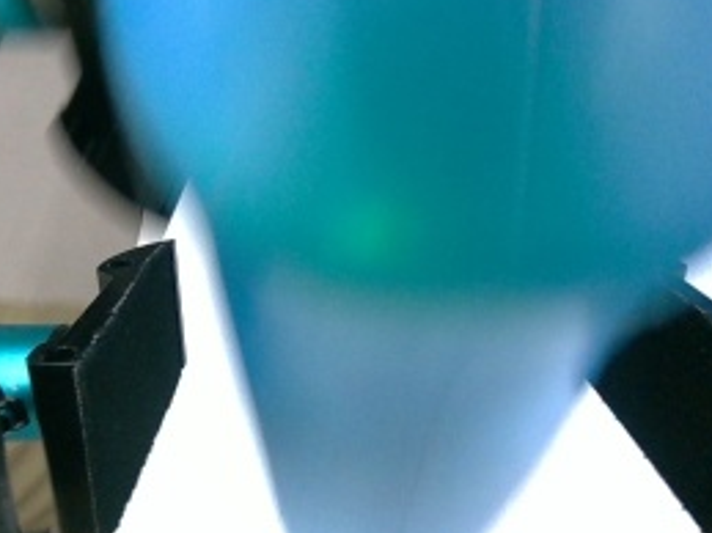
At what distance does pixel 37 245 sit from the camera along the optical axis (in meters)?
1.10

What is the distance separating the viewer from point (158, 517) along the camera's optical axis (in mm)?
240

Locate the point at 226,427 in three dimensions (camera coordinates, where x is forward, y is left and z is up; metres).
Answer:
(0.261, 0.057, -0.070)

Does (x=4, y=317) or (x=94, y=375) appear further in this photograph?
(x=4, y=317)

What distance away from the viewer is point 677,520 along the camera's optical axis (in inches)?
10.04

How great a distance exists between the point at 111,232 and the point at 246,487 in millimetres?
991

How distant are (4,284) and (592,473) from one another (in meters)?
1.09

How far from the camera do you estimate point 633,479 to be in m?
0.26

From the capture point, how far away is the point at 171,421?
26.1 cm

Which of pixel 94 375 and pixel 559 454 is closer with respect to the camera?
pixel 94 375

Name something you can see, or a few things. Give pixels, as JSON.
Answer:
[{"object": "blurred blue bottle", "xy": [465, 105]}]

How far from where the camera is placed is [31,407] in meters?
0.07

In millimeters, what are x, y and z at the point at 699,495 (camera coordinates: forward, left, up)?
(73, -40, -27)

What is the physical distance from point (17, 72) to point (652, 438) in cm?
159.3

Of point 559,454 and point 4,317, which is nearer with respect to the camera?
point 559,454

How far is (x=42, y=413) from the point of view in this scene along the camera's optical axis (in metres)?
0.06

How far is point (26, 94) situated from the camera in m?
1.31
